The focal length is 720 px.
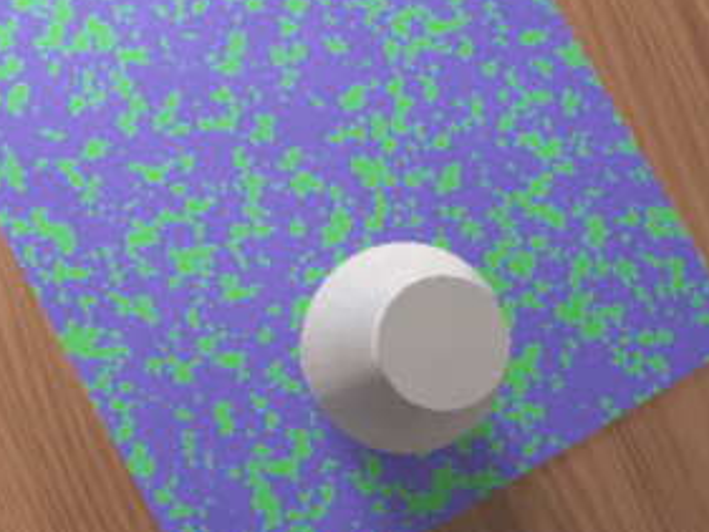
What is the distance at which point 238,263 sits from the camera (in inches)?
13.70

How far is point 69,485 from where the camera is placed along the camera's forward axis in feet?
1.08

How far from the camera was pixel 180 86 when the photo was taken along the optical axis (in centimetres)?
35.7

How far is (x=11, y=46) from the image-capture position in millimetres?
353

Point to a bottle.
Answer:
(415, 349)

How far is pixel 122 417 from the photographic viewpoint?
1.098ft

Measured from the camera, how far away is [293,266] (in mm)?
350
